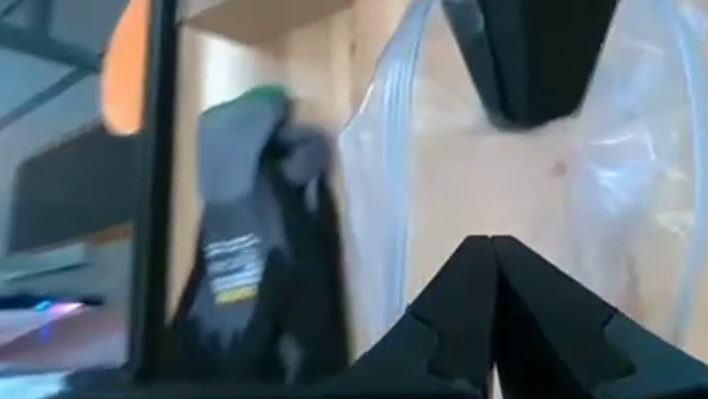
Operator: The point at (275, 25): less than 1000 millimetres from camera?
Robot: yes
Operator: Can you estimate how far the point at (520, 207) is from the point at (51, 164)?
Robot: 2841 millimetres
Operator: Check whether the point at (605, 273) lies at a greater depth than the point at (51, 164).
Robot: no
Operator: Find the distance between the point at (434, 145) and the camera.
Robot: 312 millimetres
